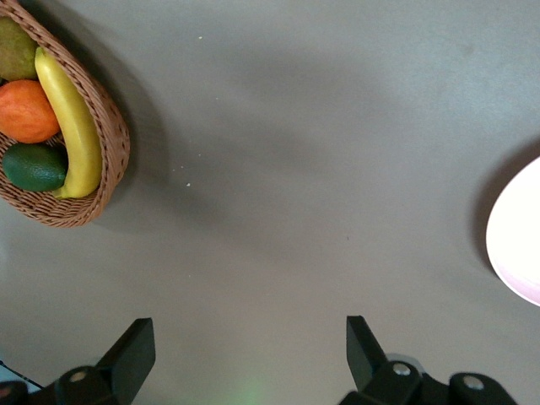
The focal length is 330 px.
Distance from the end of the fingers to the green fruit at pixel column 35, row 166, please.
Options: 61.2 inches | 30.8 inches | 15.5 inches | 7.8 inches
15.5 inches
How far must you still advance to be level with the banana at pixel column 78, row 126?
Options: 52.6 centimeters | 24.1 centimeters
24.1 centimeters
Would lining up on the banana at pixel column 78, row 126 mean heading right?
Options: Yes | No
No
